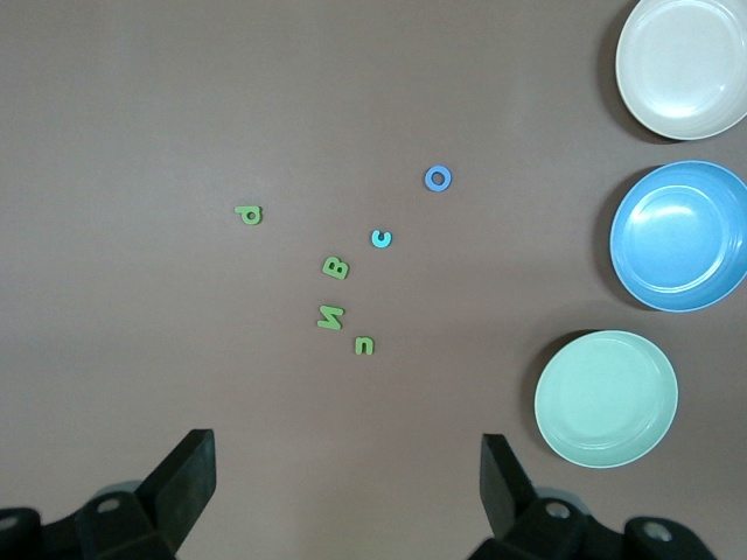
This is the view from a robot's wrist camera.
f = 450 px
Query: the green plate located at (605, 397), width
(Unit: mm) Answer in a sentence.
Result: It's about 199 millimeters across.
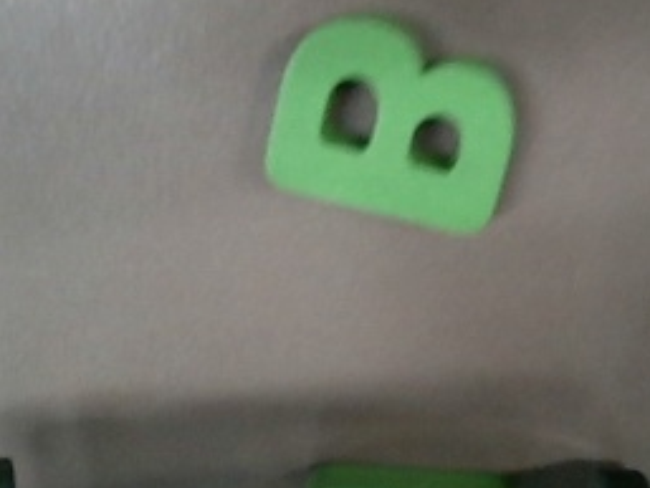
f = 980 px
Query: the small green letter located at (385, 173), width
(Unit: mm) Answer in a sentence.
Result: It's about 31 millimeters across.
